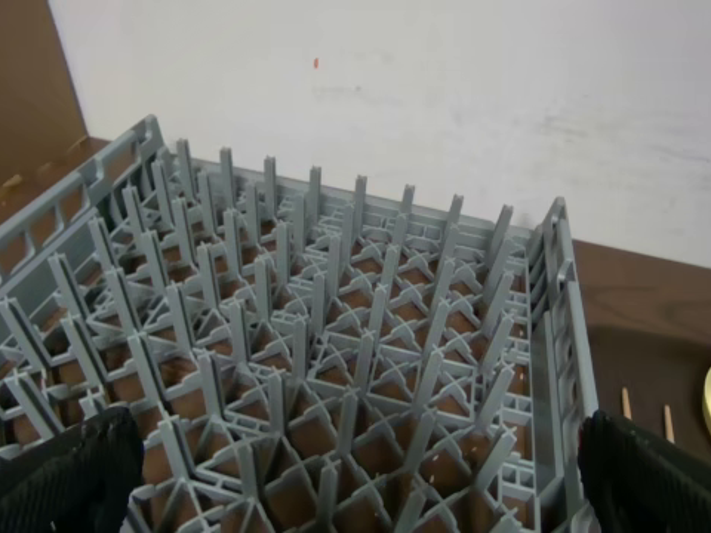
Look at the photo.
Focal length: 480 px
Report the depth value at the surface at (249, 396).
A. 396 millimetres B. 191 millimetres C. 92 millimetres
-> A
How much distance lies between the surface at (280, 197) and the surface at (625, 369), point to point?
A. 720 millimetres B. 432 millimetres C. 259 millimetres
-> B
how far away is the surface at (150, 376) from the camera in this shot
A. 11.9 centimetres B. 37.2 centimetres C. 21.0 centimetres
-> B
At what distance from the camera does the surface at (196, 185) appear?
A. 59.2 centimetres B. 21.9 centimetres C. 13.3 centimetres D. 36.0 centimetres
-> A
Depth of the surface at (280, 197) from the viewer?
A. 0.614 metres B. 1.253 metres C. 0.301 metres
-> A
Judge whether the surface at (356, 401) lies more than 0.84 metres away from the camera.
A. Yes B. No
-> B
